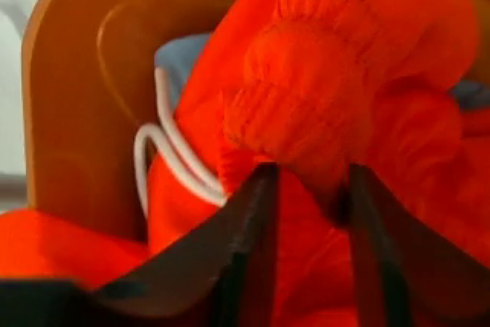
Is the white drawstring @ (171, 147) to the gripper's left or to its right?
The white drawstring @ (171, 147)? left.
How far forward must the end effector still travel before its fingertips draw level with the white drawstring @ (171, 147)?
Roughly 9.9 cm ahead of the tips.
